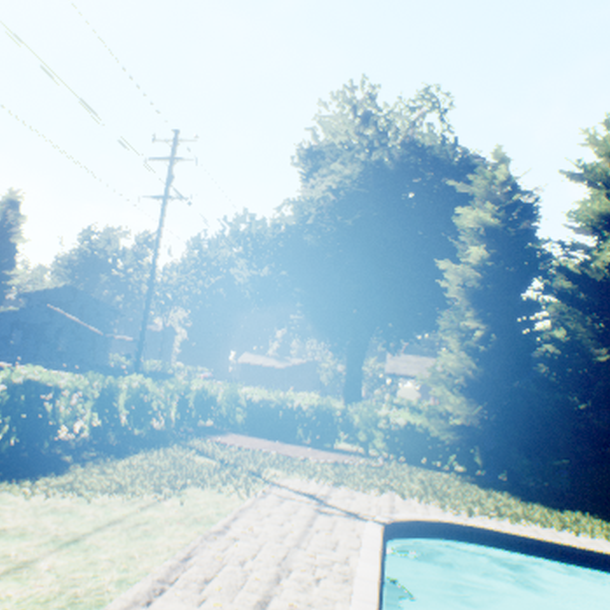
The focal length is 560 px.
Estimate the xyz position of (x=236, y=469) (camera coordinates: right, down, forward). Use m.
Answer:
(-1.92, 4.25, 15.36)

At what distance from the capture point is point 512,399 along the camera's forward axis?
20513 millimetres

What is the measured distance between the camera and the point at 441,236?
44.4 metres

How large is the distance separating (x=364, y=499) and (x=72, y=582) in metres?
9.22

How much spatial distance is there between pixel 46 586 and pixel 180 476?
684 cm

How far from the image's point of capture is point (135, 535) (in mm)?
8406

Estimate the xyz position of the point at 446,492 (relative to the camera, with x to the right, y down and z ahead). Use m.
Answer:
(3.76, 5.08, 17.34)

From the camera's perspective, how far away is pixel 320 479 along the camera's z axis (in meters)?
16.3

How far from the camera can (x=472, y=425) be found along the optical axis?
21.4m

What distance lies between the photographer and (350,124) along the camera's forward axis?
3686 cm

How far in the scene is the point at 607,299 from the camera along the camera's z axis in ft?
71.3

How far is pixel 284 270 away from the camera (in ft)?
137

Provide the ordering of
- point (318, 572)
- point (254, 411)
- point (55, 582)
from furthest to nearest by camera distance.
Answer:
point (254, 411)
point (318, 572)
point (55, 582)

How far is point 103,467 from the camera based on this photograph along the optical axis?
1240 cm

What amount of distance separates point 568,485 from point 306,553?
17.4 meters

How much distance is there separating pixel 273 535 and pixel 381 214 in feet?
99.0

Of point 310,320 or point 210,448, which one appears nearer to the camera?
point 210,448

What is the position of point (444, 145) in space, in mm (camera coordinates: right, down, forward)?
(9597, -11409, 40409)

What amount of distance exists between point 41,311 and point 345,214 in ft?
130

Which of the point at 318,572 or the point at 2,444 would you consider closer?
the point at 318,572

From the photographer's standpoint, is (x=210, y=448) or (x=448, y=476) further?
(x=448, y=476)

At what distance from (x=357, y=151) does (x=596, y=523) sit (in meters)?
25.2

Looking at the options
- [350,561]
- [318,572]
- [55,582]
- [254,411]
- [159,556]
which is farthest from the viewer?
[254,411]
